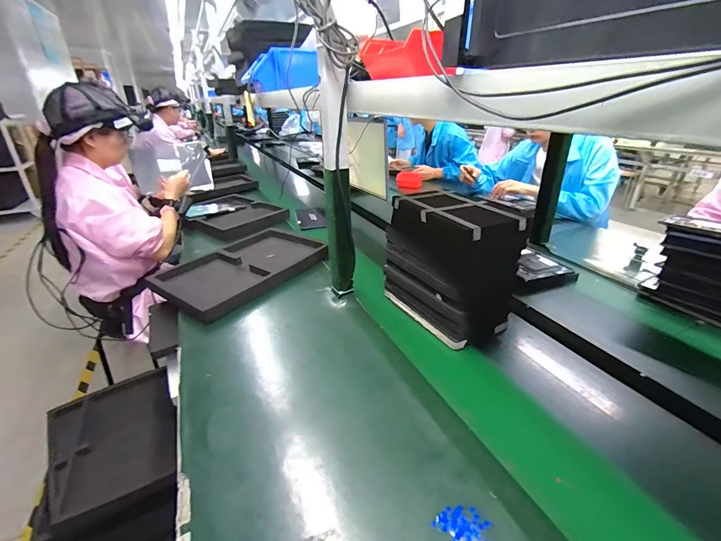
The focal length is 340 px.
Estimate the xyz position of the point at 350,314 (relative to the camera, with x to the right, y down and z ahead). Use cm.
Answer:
(-2.1, 9.9, 76.3)

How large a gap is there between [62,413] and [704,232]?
1.78m

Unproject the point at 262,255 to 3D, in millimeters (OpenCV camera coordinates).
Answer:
(-293, -44, 1025)

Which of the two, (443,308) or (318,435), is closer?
(318,435)

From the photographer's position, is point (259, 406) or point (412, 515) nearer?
point (412, 515)

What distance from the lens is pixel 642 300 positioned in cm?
83.7

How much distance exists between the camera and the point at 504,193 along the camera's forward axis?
142.1 centimetres

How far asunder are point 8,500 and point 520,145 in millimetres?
2398

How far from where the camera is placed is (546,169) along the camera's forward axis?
1.01 meters

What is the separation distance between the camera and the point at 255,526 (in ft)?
1.34

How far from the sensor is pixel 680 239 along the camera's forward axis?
2.491 ft

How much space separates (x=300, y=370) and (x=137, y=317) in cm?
85.7

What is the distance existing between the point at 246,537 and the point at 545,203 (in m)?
1.08

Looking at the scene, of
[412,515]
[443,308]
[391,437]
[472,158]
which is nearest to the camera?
[412,515]

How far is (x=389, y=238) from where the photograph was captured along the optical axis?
76.3 cm

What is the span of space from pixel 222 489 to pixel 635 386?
68.1cm

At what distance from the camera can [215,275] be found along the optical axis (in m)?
0.94

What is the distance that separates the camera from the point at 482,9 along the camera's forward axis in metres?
0.35

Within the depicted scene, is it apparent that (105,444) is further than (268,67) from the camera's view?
No

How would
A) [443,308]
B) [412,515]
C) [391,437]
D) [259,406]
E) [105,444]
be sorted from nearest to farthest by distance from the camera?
[412,515]
[391,437]
[259,406]
[443,308]
[105,444]

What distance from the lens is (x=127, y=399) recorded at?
1131 mm

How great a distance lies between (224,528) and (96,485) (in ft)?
2.75

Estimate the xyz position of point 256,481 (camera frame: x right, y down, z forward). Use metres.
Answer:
(-0.138, 0.281, 0.456)
